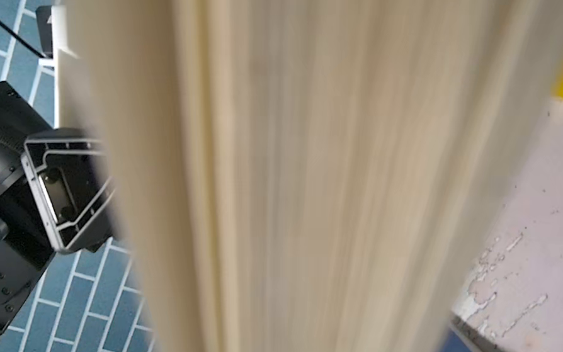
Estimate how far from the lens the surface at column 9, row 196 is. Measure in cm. ~30.6 cm
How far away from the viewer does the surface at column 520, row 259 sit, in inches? ~12.1 in
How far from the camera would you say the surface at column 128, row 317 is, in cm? ~72.8 cm
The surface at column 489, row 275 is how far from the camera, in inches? ~12.9 in
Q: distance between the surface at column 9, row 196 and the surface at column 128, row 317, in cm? ~47.7 cm
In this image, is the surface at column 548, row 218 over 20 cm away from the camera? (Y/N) Y
